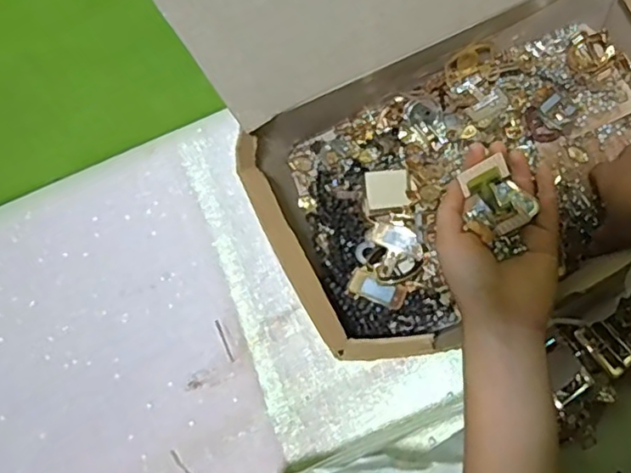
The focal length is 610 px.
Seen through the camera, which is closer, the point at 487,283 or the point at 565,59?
the point at 487,283

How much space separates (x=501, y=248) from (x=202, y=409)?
28.8 cm

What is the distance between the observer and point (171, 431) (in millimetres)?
565

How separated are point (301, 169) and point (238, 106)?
12.5 centimetres

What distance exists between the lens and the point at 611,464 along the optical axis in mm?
459

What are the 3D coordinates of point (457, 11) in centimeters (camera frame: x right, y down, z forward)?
(10.6, -17.2, 43.7)

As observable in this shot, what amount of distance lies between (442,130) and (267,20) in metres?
0.171

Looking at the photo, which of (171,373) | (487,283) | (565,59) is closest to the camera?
(487,283)

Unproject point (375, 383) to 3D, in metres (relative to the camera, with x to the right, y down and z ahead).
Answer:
(0.054, 0.117, 0.528)

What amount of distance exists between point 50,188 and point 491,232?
418 mm

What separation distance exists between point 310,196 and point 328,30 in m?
0.169

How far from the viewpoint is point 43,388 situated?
603mm

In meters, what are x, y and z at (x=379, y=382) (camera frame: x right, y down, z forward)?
(0.057, 0.116, 0.528)

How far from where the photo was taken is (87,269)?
0.607m

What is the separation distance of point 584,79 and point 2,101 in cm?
45.8

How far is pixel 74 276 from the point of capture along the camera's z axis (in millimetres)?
610

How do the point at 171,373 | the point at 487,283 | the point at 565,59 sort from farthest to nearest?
1. the point at 171,373
2. the point at 565,59
3. the point at 487,283

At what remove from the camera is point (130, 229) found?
0.603m

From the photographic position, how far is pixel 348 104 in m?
0.523

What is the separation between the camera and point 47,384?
60.3 cm

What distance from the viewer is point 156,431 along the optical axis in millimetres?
570
